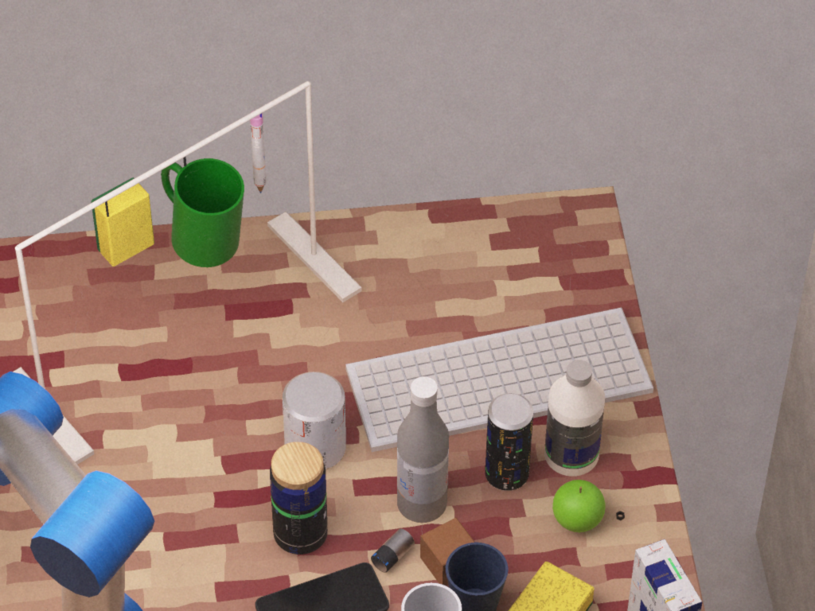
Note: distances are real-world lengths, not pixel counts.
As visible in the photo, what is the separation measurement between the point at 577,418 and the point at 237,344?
0.471 meters

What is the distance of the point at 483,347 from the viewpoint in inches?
131.66

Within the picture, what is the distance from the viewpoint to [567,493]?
10.378 feet

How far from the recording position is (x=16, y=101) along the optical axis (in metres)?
4.827

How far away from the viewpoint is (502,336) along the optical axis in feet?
11.018

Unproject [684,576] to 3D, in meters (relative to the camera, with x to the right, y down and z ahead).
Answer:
(0.305, 0.299, 2.968)

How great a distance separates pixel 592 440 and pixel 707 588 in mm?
1070

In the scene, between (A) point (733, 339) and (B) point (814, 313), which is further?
(A) point (733, 339)

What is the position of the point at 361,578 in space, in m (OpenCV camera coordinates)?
(-0.053, 0.319, 3.144)

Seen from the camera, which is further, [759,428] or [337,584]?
[759,428]

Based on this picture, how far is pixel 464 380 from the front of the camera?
10.873ft

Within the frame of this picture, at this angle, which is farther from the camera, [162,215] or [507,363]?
[162,215]

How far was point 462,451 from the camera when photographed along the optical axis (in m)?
3.267

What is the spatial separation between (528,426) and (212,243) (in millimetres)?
427

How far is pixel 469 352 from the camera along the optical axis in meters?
3.339

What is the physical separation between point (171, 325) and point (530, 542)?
1.797ft

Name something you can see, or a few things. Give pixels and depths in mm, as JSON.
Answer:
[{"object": "cup", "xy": [477, 576], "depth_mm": 3126}]

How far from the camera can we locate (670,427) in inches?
172.87
